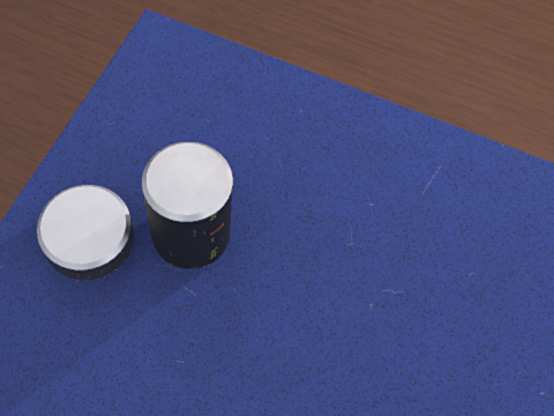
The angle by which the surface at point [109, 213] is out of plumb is 90°.
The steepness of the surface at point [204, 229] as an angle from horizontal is 90°.
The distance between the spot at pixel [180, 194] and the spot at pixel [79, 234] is 12.0 cm.
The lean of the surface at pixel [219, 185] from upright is 89°.
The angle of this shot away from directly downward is 27°.
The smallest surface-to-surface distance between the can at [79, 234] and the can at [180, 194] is 1.7 cm.
